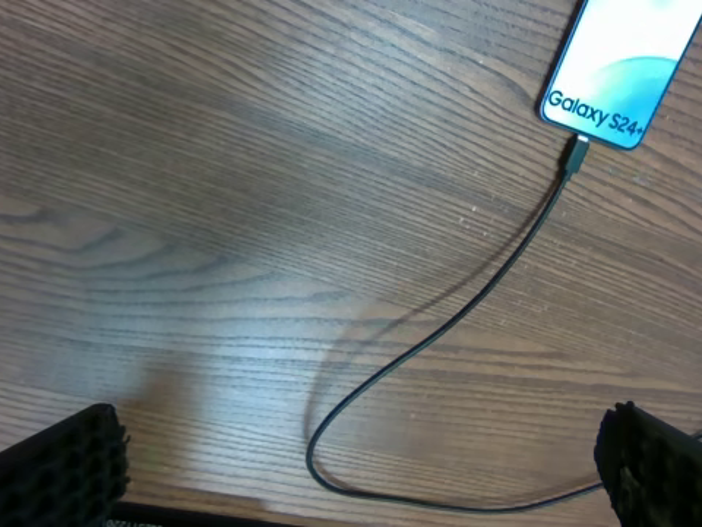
1. Move the end effector until it points at the phone seen at 629,41 — how far in each direction, sideways and vertical?
right by 16.1cm; up by 6.8cm
2. Along the tool's pointing axis, how far past the tip is the phone seen at 629,41?
23.1cm
